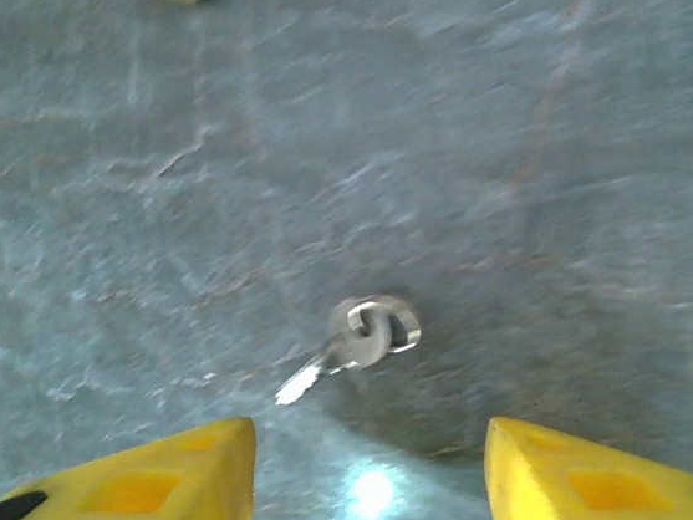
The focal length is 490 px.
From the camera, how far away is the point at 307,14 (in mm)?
112

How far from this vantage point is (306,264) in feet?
0.378

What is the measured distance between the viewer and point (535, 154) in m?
0.096

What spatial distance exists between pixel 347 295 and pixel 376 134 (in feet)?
0.120

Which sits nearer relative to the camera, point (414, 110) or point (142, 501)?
point (142, 501)

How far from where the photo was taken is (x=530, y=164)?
0.315ft

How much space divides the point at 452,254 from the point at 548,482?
4.9 centimetres

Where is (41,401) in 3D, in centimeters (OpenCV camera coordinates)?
(-9.1, 4.2, 14.9)

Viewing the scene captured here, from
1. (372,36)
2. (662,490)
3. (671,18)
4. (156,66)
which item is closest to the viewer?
(662,490)

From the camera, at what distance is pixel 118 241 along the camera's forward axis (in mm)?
136

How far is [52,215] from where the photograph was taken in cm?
14.4

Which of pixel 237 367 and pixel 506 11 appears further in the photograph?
pixel 237 367

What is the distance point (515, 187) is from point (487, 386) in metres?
0.042

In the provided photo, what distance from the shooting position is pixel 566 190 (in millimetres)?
94

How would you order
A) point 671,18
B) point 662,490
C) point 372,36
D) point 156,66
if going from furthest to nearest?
point 156,66 → point 372,36 → point 671,18 → point 662,490

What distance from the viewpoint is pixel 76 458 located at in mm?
145

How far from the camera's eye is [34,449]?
151mm

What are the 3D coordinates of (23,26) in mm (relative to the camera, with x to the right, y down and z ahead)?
(-94, -68, 145)

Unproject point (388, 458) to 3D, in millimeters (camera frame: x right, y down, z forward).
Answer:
(10, 45, 110)

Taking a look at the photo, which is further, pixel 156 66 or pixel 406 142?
pixel 156 66

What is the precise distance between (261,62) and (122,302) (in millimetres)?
75

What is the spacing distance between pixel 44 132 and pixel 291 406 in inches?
4.21
